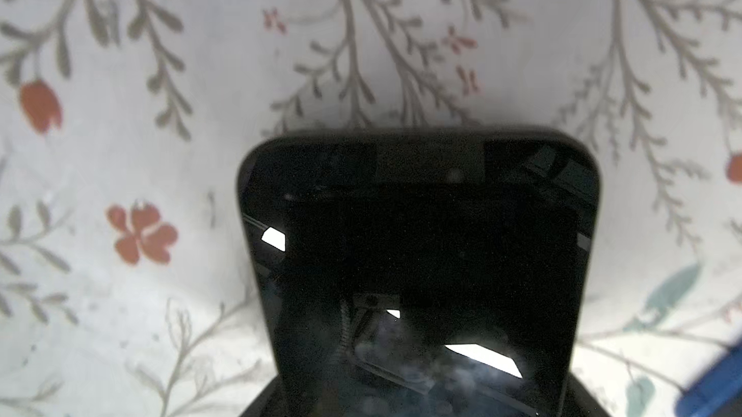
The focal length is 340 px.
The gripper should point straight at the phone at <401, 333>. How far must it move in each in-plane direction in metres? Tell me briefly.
Just 0.004 m left and 0.026 m up.
